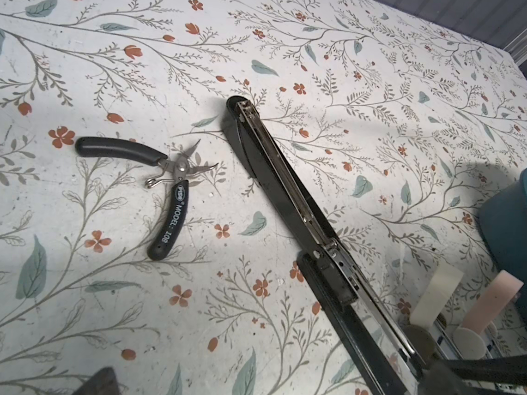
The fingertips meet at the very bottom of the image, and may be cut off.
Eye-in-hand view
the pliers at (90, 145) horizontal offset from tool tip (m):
left: 0.122
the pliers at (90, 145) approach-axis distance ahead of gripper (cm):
15.0
